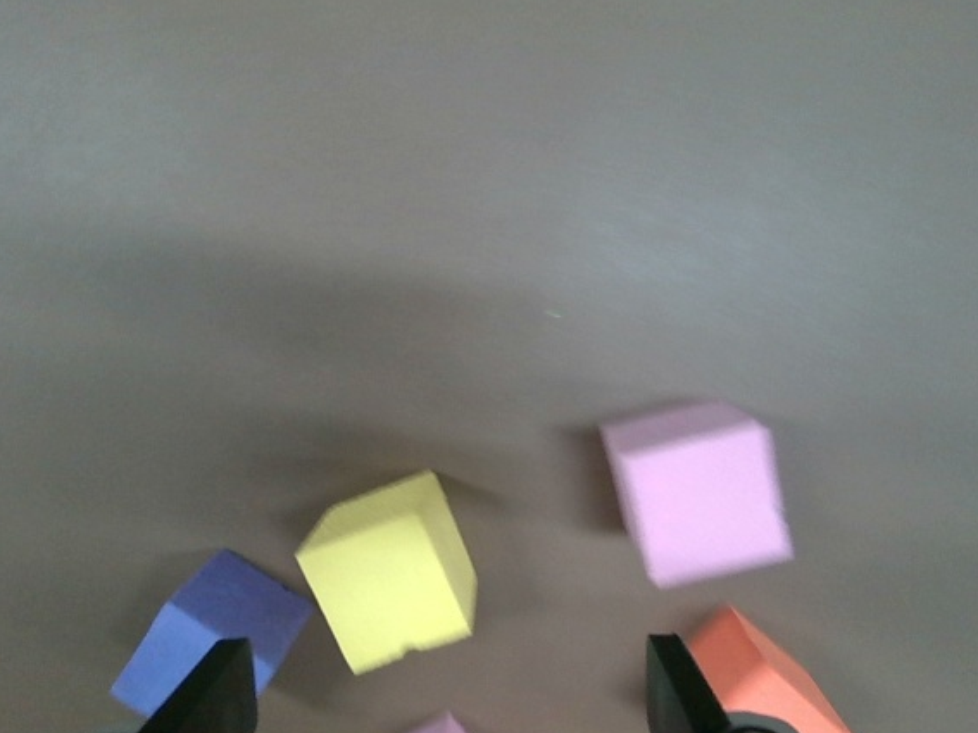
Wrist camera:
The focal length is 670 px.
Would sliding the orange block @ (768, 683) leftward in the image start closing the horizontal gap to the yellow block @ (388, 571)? yes
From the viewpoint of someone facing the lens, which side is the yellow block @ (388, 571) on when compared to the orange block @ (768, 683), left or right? right
